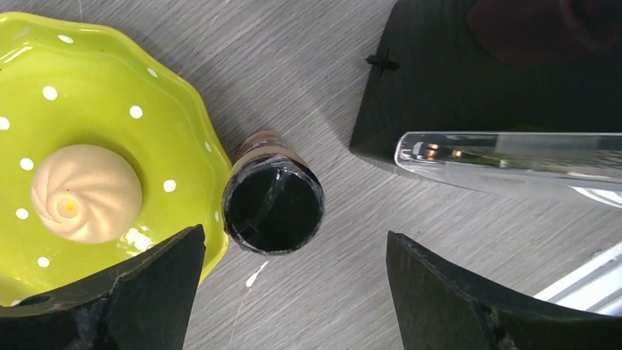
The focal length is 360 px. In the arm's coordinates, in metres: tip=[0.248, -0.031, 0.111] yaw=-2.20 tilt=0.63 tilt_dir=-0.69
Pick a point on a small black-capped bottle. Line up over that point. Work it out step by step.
Small black-capped bottle: at (272, 205)
Going straight down, the gripper lands at: (293, 239)
Gap right in the image ≈ -0.008 m
Gap up in the image ≈ 0.016 m
Image right, in the arm's axes = (cos(yaw), sin(yaw)) = (cos(-2.20), sin(-2.20)) = (-0.589, -0.808)
Image up, in the arm's axes = (-sin(yaw), cos(yaw)) = (0.808, -0.589)
Move = gap right * image right + gap up * image up = -0.008 * (-0.589, -0.808) + 0.016 * (0.808, -0.589) = (0.018, -0.003) m
New position = tip + move = (0.248, -0.031) + (0.018, -0.003) = (0.266, -0.034) m
Length of the move = sqrt(0.018^2 + (-0.003)^2) = 0.018 m
Lined up already (within 0.02 m)? 0.018 < 0.02, so yes
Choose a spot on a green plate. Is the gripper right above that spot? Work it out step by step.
Green plate: at (45, 122)
Going straight down, the gripper lands at: (293, 239)
Gap right in the image ≈ -0.149 m
Gap up in the image ≈ 0.043 m
Image right, in the arm's axes = (cos(yaw), sin(yaw)) = (cos(-2.20), sin(-2.20)) = (-0.589, -0.808)
Image up, in the arm's axes = (-sin(yaw), cos(yaw)) = (0.808, -0.589)
Move = gap right * image right + gap up * image up = -0.149 * (-0.589, -0.808) + 0.043 * (0.808, -0.589) = (0.123, 0.095) m
New position = tip + move = (0.248, -0.031) + (0.123, 0.095) = (0.371, 0.064) m
Length of the move = sqrt(0.123^2 + 0.095^2) = 0.155 m
Lined up (within 0.02 m)? 0.155 >= 0.02, so no
